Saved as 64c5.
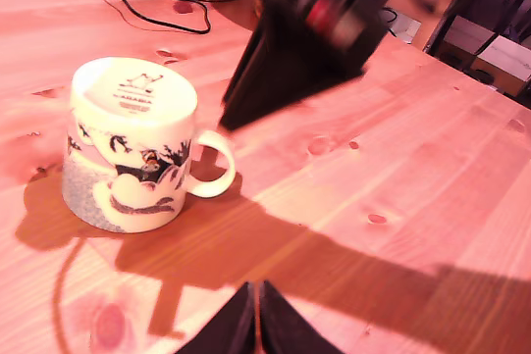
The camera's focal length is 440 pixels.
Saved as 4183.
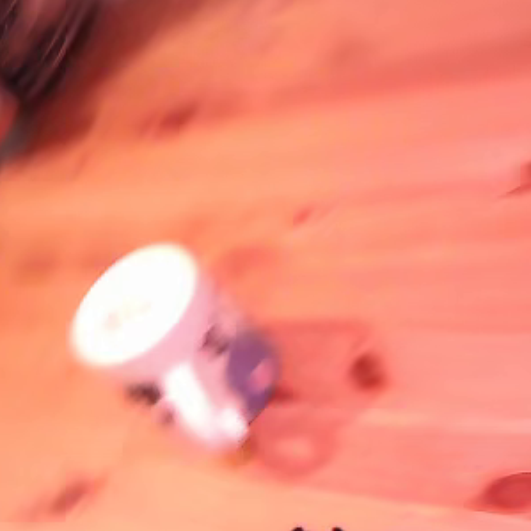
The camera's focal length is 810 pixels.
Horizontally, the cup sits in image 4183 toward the left.
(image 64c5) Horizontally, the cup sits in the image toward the left.
